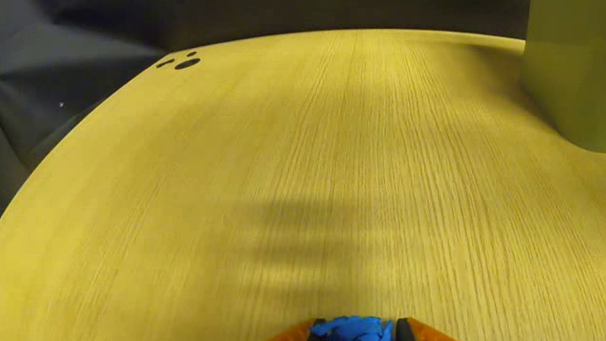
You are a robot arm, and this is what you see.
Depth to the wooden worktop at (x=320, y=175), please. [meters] 0.232m
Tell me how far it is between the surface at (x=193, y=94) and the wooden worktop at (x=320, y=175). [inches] 10.9in
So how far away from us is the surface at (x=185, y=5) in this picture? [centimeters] 51.9cm
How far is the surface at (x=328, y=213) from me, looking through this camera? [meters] 0.202m
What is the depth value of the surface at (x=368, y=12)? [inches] 20.1in
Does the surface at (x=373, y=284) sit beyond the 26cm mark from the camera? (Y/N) N
